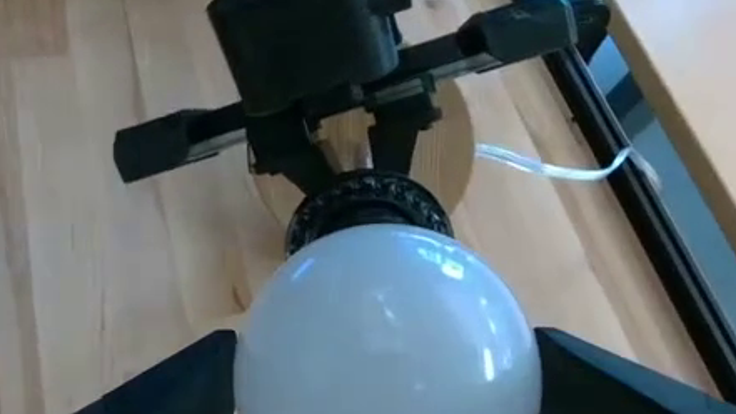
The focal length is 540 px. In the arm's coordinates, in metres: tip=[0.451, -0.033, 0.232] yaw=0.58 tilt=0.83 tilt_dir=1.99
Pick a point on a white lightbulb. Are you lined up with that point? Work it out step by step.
White lightbulb: pixel (388, 381)
Spot straight below the gripper: (389, 352)
Error right in the picture ≈ -0.004 m
Error up in the picture ≈ -0.010 m
Picture right, in the arm's axes = (cos(yaw), sin(yaw)) = (cos(0.58), sin(0.58)) = (0.836, 0.548)
Picture up, in the arm's axes = (-sin(yaw), cos(yaw)) = (-0.548, 0.836)
Move = error right × picture right + error up × picture up = -0.004 × (0.836, 0.548) + (-0.010) × (-0.548, 0.836) = (0.002, -0.011) m
Target = tip + move = (0.451, -0.033) + (0.002, -0.011) = (0.453, -0.044) m
Length of the move = √(0.002² + (-0.011)²) = 0.011 m
Lined up (within 0.02 m)? 0.011 < 0.02, so yes
